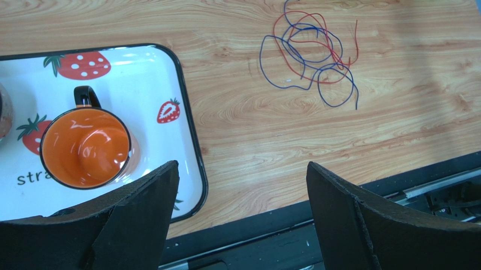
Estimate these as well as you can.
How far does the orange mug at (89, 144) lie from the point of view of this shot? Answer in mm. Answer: around 327 mm
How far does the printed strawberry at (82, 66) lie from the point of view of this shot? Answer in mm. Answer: around 348 mm
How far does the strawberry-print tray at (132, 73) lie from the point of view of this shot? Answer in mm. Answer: around 365 mm
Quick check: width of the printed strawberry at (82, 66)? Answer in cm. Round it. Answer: around 4 cm
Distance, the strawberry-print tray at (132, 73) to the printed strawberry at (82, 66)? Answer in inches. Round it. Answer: around 3 in
